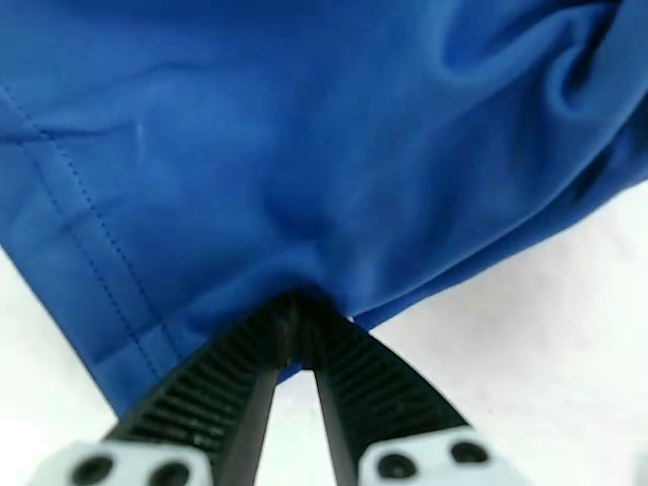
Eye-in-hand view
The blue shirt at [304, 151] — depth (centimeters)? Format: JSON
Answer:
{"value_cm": 12.5}
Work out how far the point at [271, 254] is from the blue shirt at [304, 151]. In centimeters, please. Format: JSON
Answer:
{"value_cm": 3.0}
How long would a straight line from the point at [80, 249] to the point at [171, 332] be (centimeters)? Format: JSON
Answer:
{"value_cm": 3.5}
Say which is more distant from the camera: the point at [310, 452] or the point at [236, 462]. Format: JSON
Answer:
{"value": "point at [310, 452]"}
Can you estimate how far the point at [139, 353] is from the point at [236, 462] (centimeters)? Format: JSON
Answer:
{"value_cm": 6.6}
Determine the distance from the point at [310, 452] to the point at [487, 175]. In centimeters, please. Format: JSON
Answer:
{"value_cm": 9.9}
